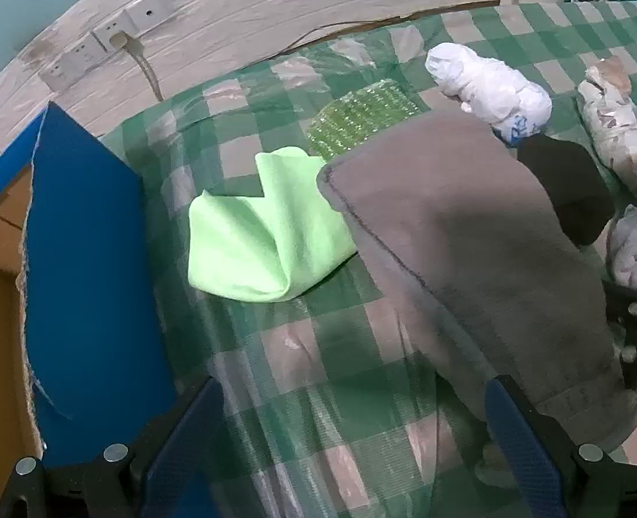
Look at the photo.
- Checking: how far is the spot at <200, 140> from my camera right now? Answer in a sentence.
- The z-distance from the camera to the spot at <200, 140> is 0.247 m.
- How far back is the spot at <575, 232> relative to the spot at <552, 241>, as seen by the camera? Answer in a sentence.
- Depth-wise, the spot at <575, 232> exceeds the spot at <552, 241> by 0.035 m.
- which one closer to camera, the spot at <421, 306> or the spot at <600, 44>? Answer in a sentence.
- In the comparison between the spot at <421, 306> and the spot at <600, 44>, the closer to the camera is the spot at <421, 306>.
